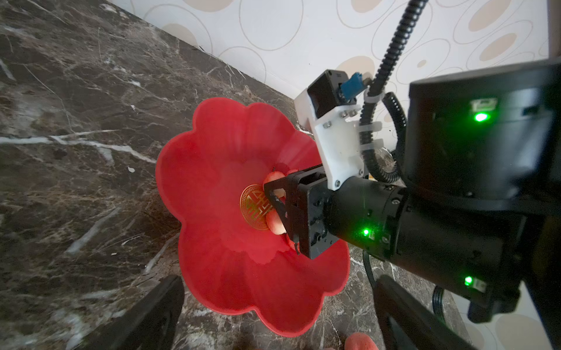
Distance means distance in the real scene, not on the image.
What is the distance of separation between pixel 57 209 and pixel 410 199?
0.261m

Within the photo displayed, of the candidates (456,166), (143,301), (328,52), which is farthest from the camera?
(328,52)

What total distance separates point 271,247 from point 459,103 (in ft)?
0.720

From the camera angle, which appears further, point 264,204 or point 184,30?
point 184,30

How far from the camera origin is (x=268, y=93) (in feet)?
1.283

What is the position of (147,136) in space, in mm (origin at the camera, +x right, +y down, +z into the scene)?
(-143, -40, 215)

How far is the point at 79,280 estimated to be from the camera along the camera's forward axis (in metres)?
0.143

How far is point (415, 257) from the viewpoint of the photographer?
0.413 ft

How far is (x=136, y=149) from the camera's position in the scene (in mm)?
202

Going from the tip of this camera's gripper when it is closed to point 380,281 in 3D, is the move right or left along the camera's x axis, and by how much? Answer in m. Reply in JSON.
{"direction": "right", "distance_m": 0.047}

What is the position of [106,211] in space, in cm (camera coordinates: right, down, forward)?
(-14.7, 3.0, 16.8)

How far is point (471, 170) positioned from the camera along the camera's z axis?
3.64 inches

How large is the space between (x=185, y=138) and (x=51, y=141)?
10.6 centimetres

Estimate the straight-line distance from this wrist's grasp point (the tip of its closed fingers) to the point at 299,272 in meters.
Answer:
0.157

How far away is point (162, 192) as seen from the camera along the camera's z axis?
153 mm

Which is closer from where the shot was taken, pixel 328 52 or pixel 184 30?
pixel 184 30

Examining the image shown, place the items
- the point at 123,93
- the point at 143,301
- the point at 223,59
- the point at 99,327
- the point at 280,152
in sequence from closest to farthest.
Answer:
the point at 143,301 < the point at 99,327 < the point at 123,93 < the point at 280,152 < the point at 223,59

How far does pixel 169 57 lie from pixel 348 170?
28.2 centimetres

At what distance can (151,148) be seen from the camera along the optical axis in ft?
0.697

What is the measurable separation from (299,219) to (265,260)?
0.095 meters

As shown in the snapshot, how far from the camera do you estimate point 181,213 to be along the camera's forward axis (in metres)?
0.158

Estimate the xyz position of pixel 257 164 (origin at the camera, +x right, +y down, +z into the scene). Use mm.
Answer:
(-30, -15, 291)

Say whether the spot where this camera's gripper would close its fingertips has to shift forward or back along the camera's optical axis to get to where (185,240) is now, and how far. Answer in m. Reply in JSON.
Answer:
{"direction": "forward", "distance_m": 0.056}

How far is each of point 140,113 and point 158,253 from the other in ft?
0.479

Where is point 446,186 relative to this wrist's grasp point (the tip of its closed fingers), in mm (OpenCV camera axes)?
(87, -45, 6)

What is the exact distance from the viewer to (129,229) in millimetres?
173

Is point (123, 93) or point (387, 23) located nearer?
point (123, 93)
